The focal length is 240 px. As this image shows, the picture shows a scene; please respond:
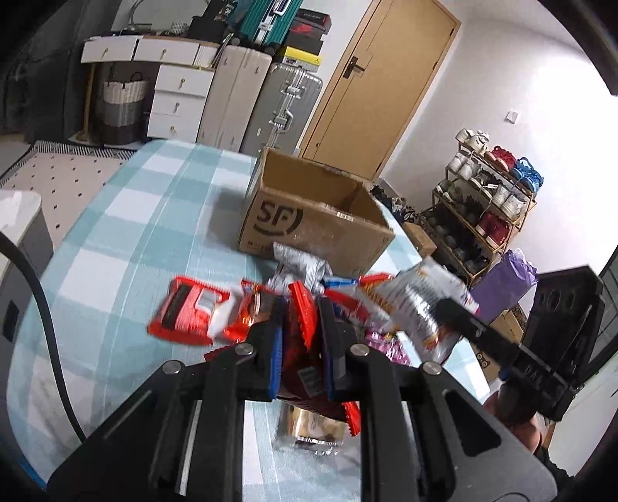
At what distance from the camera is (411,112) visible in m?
2.358

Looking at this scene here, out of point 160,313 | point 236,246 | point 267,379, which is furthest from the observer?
point 236,246

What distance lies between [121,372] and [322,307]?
22.3 cm

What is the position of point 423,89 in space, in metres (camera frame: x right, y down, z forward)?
(1.430, -1.840, 2.133)

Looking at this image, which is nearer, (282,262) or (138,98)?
(282,262)

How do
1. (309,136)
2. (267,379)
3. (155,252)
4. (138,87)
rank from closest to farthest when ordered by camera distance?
(267,379)
(155,252)
(138,87)
(309,136)

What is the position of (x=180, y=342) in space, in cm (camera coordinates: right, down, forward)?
(-13.4, 10.8, 21.7)

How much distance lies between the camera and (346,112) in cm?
224.7

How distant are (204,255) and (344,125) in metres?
2.474

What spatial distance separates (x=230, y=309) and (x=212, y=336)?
46 mm

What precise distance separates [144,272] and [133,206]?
150mm

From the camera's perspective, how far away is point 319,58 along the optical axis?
1.396 meters

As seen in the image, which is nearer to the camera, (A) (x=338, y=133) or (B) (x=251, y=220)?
(B) (x=251, y=220)

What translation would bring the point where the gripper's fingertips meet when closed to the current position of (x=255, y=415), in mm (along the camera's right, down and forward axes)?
(-48, 140, 60)

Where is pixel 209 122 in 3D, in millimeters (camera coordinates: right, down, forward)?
(-669, -851, 1432)

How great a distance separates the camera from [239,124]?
4.931ft

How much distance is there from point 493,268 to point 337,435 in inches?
65.36

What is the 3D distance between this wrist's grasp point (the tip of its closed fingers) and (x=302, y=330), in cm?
3.5

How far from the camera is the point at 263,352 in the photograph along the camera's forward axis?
0.075 m

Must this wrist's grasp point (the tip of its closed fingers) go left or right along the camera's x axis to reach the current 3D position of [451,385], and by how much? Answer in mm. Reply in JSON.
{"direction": "right", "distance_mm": 46}

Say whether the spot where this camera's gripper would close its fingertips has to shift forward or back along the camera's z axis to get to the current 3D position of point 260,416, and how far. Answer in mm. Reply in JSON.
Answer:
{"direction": "forward", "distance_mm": 61}

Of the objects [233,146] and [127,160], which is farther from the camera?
[233,146]

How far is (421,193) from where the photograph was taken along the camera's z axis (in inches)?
92.11

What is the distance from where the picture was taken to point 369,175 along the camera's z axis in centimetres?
286.6

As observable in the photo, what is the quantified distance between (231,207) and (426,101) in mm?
2971

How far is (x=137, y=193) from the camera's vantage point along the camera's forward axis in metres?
0.354

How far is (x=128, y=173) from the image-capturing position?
1.250ft
